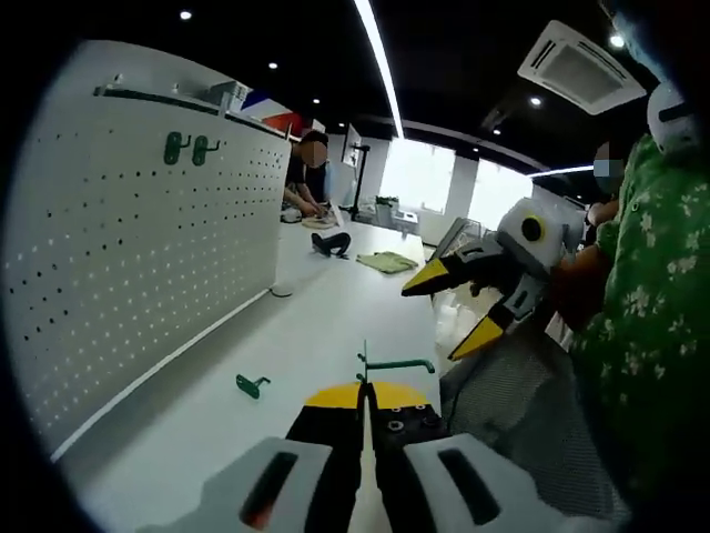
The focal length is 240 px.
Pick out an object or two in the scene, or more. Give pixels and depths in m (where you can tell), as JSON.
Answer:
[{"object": "table", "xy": [333, 311], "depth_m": 0.544}, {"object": "pegboard", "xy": [122, 267]}, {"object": "green hook", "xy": [396, 364]}]

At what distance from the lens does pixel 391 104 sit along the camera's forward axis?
303.6 cm

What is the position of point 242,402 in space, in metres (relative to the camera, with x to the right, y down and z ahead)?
(-0.163, 0.176, 0.251)

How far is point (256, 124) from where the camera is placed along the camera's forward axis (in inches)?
100.60

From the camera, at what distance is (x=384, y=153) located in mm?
5312

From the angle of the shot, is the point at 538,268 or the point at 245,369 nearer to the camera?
the point at 538,268

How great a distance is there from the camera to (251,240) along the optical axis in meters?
0.444

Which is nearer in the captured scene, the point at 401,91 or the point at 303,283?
the point at 303,283

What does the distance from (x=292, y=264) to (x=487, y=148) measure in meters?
6.037

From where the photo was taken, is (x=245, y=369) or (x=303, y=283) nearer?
(x=245, y=369)

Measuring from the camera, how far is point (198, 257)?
1.004ft

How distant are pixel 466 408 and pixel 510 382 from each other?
0.082 meters

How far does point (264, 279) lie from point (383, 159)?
5627 mm

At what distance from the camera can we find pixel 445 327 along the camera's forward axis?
2.278 m

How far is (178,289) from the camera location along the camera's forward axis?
273 mm

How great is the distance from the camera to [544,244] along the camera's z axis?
6.66 inches

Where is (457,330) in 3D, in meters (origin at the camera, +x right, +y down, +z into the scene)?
(0.990, 0.603, 2.254)

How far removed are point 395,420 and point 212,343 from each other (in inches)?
15.43
